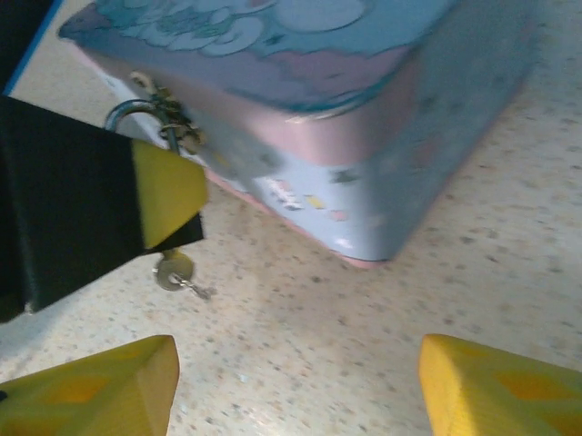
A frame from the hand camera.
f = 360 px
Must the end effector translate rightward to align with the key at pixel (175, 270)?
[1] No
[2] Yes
1
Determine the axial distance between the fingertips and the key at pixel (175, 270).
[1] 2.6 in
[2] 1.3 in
1
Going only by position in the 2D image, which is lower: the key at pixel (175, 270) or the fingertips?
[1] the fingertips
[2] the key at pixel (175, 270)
1
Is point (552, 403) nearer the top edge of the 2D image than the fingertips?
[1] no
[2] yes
1
